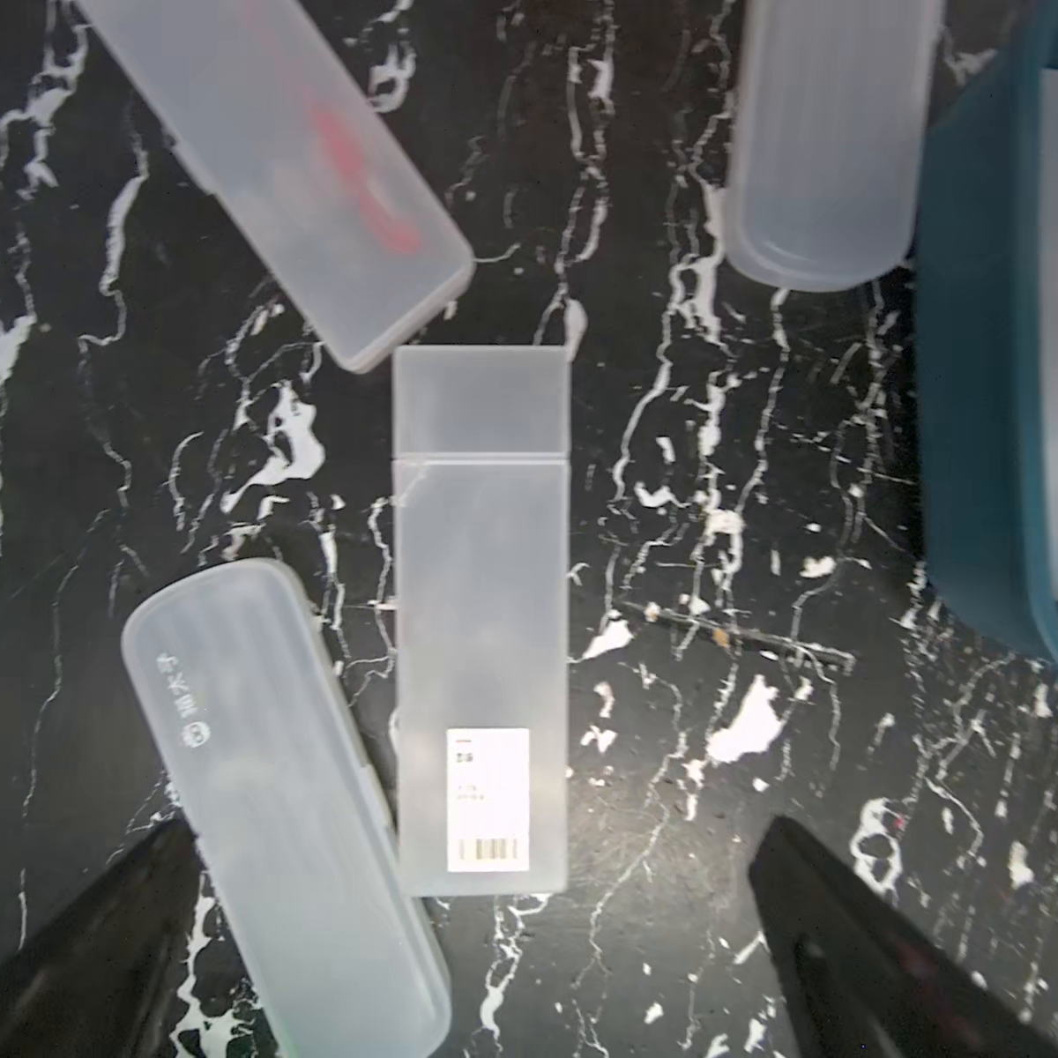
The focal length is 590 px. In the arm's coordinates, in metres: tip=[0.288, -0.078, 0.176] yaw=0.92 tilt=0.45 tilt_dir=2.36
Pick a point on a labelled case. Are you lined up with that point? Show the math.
Labelled case: at (480, 622)
Spot straight below the gripper: (459, 642)
Gap right in the picture ≈ 0.008 m
Gap up in the picture ≈ 0.007 m
Picture right, in the arm's axes = (cos(yaw), sin(yaw)) = (cos(0.92), sin(0.92)) = (0.606, 0.796)
Picture up, in the arm's axes = (-sin(yaw), cos(yaw)) = (-0.796, 0.606)
Move = gap right * picture right + gap up * picture up = 0.008 * (0.606, 0.796) + 0.007 * (-0.796, 0.606) = (-0.001, 0.011) m
Goal = tip + move = (0.288, -0.078) + (-0.001, 0.011) = (0.287, -0.067) m
Distance to move = sqrt((-0.001)^2 + 0.011^2) = 0.011 m
Lined up (within 0.02 m)? 0.011 < 0.02, so yes
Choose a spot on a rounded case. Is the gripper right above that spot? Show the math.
Rounded case: at (276, 797)
Spot straight below the gripper: (459, 642)
Gap right in the picture ≈ -0.076 m
Gap up in the picture ≈ -0.063 m
Picture right, in the arm's axes = (cos(yaw), sin(yaw)) = (cos(0.92), sin(0.92)) = (0.606, 0.796)
Picture up, in the arm's axes = (-sin(yaw), cos(yaw)) = (-0.796, 0.606)
Move = gap right * picture right + gap up * picture up = -0.076 * (0.606, 0.796) + (-0.063) * (-0.796, 0.606) = (0.004, -0.099) m
Goal = tip + move = (0.288, -0.078) + (0.004, -0.099) = (0.292, -0.177) m
Distance to move = sqrt(0.004^2 + (-0.099)^2) = 0.099 m
Lined up (within 0.02 m)? 0.099 >= 0.02, so no
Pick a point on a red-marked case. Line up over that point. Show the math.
Red-marked case: at (287, 164)
Spot straight below the gripper: (459, 642)
Gap right in the picture ≈ -0.065 m
Gap up in the picture ≈ 0.174 m
Picture right, in the arm's axes = (cos(yaw), sin(yaw)) = (cos(0.92), sin(0.92)) = (0.606, 0.796)
Picture up, in the arm's axes = (-sin(yaw), cos(yaw)) = (-0.796, 0.606)
Move = gap right * picture right + gap up * picture up = -0.065 * (0.606, 0.796) + 0.174 * (-0.796, 0.606) = (-0.178, 0.054) m
Goal = tip + move = (0.288, -0.078) + (-0.178, 0.054) = (0.110, -0.024) m
Distance to move = sqrt((-0.178)^2 + 0.054^2) = 0.186 m
Lined up to begin with (within 0.02 m)? 0.186 >= 0.02, so no
